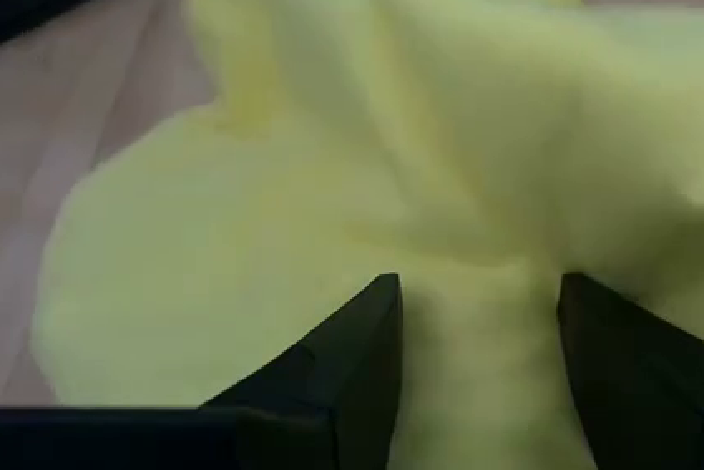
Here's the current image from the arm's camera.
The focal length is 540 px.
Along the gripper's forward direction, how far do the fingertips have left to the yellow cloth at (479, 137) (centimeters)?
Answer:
2.0 cm
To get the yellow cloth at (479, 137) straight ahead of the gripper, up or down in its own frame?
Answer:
up
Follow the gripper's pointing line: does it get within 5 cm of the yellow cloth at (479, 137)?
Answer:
yep
